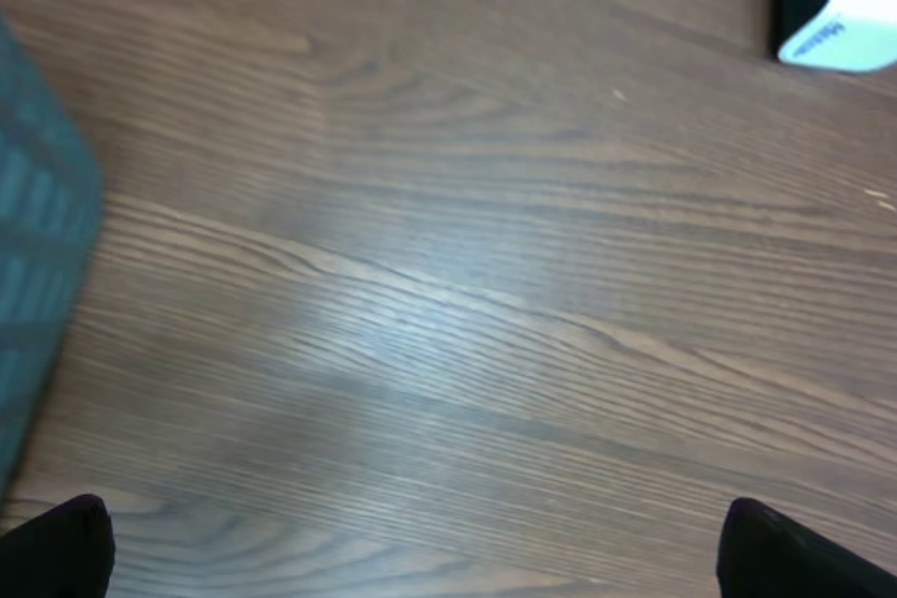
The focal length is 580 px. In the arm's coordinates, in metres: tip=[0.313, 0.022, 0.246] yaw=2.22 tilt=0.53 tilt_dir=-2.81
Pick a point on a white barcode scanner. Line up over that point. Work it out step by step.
White barcode scanner: pixel (842, 34)
Going straight down, the gripper lands at: (329, 401)
Offset right in the picture: about 0.318 m
Offset up in the picture: about 0.234 m
Picture right, in the arm's axes = (cos(yaw), sin(yaw)) = (cos(2.22), sin(2.22)) = (-0.605, 0.797)
Picture up, in the arm's axes = (-sin(yaw), cos(yaw)) = (-0.797, -0.605)
Move = offset right * picture right + offset up * picture up = 0.318 * (-0.605, 0.797) + 0.234 * (-0.797, -0.605) = (-0.379, 0.112) m
Target = tip + move = (0.313, 0.022) + (-0.379, 0.112) = (-0.066, 0.134) m
Distance to move = sqrt((-0.379)^2 + 0.112^2) = 0.395 m
Lined up to begin with (within 0.02 m)? 0.395 >= 0.02, so no
